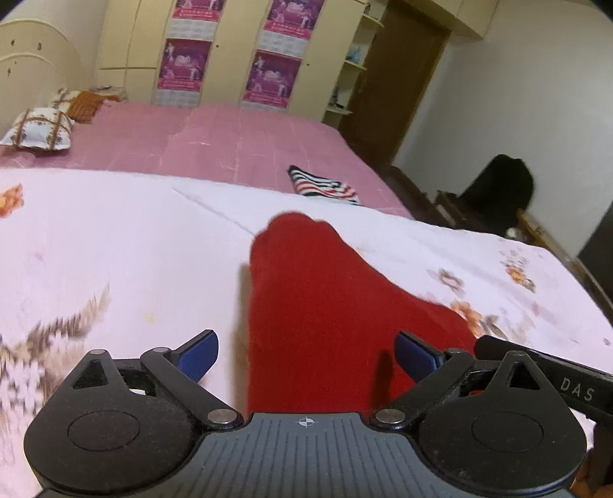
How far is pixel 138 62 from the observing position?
4.957ft

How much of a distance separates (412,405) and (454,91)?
3.19 m

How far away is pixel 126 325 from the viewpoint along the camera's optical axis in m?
0.18

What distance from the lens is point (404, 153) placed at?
9.955 feet

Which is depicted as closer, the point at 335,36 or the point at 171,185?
the point at 171,185

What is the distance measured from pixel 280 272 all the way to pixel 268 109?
2.33m

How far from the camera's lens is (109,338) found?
16.4 centimetres

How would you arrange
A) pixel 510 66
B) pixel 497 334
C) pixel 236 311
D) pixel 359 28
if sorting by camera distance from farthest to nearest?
pixel 359 28, pixel 510 66, pixel 497 334, pixel 236 311

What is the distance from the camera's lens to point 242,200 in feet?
1.10

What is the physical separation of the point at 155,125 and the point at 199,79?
950 mm

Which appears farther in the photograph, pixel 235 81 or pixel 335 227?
pixel 235 81

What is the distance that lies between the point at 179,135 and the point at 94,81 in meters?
1.52

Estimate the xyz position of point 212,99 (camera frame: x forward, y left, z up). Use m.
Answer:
(1.927, 0.745, 1.306)

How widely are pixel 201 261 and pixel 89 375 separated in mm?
182

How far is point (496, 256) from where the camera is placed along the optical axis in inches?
18.04

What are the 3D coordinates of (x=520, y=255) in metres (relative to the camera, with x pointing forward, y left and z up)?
(0.480, -0.455, 0.016)

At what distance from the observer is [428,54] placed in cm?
222.4

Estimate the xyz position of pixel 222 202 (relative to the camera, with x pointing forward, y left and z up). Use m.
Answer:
(0.322, 0.099, 0.071)

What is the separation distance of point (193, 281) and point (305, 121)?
176.0 centimetres

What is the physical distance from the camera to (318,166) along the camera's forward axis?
3.691 feet

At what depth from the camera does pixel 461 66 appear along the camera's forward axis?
207.6cm

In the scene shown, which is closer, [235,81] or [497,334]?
[497,334]

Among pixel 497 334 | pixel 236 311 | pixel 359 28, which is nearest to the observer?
pixel 236 311
